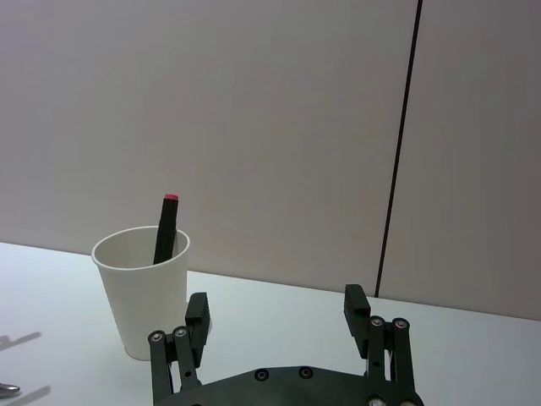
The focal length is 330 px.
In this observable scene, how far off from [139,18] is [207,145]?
0.532 ft

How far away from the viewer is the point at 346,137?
14.99 inches

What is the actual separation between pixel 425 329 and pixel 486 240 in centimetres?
12.7

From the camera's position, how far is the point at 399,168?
381mm

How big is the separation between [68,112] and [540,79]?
21.39 inches

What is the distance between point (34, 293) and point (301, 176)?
0.37 metres

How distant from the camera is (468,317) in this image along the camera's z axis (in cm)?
38.4

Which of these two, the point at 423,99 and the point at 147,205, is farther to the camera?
the point at 147,205

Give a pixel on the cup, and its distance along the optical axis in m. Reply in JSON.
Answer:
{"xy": [141, 293], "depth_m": 0.289}

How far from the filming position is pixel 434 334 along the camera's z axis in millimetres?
362

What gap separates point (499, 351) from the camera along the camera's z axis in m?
0.34

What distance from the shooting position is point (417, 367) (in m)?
0.32

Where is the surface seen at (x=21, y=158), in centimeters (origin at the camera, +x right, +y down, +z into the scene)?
(-36.3, -6.5, 48.4)

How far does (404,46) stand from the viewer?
1.098ft

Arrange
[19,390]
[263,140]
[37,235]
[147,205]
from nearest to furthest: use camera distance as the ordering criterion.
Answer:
[19,390] → [263,140] → [147,205] → [37,235]

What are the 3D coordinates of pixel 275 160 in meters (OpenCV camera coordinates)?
(0.009, -0.053, 0.409)

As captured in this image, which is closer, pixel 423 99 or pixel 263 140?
pixel 423 99

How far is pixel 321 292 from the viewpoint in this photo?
17.65 inches
